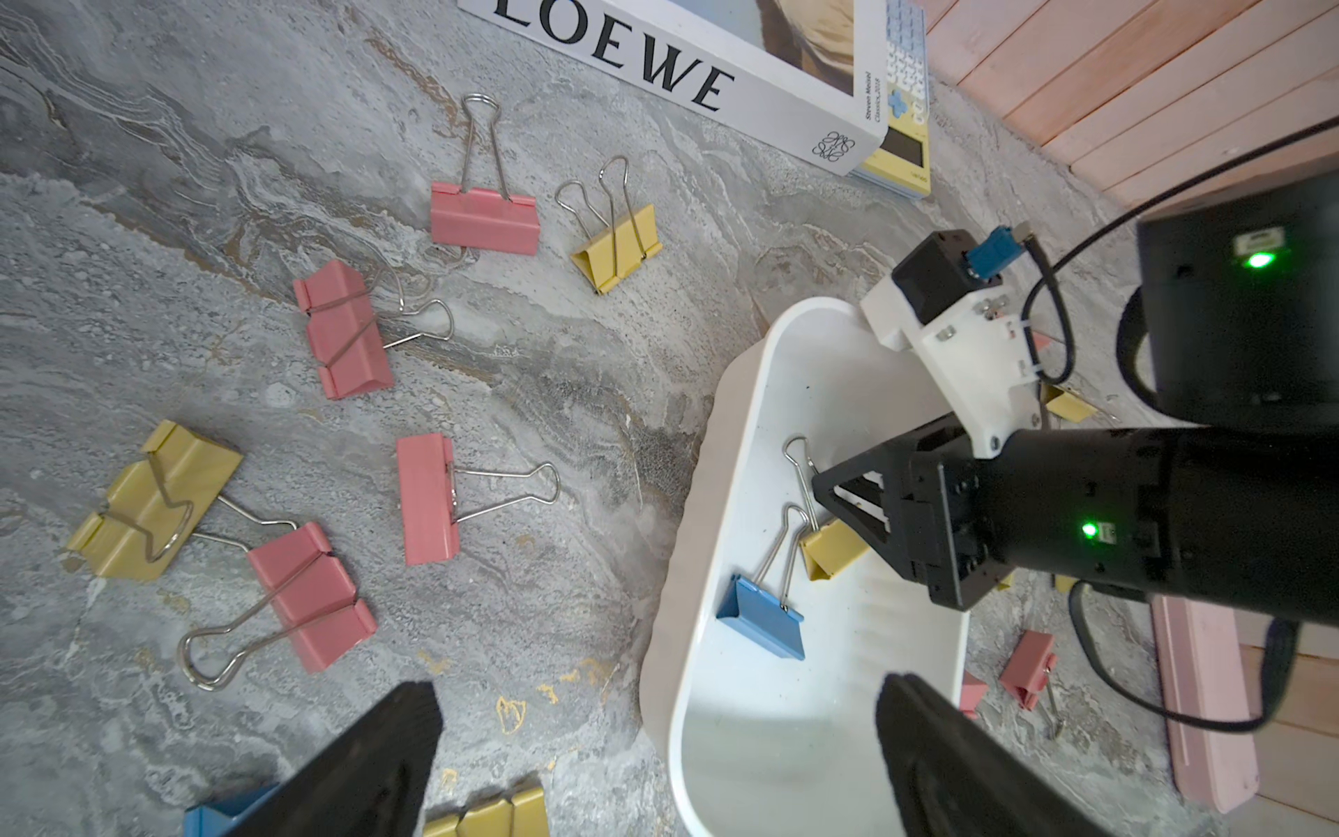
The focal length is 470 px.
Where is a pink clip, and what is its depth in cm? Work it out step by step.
Position in the image: (1025, 678)
Edge pixels: (1014, 696), (1049, 634)
Apparent span = sqrt((1049 - 1014)^2 + (696 - 634)^2) = 71 px
Physical span ≈ 5.2 cm
Depth = focal length * physical span / apparent span = 470 * 5.2 / 71 = 34.4 cm
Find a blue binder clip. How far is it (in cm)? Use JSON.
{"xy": [760, 614], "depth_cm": 25.6}
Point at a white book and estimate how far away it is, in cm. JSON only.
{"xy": [778, 68], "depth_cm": 28.0}
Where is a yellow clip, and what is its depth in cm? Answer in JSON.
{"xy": [164, 489], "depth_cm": 16.2}
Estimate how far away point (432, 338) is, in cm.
22.5
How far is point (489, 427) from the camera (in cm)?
23.0
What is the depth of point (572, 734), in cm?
22.7
